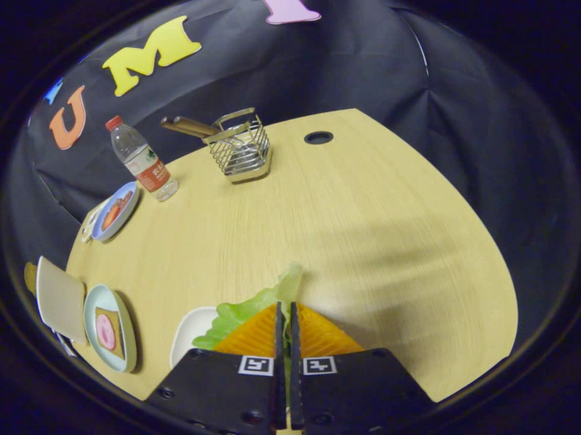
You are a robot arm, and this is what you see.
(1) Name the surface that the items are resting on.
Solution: A light wooden table
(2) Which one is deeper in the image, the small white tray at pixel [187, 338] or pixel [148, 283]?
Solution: pixel [148, 283]
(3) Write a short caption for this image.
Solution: A robot gripper holds a green lettuce leaf over a table set with food and a wire basket.
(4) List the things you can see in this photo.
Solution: A plastic bottle with a red cap, a wire basket with a handle, plates of food, a white container, a lettuce leaf, colourful letters on dark fabric and a black gripper.
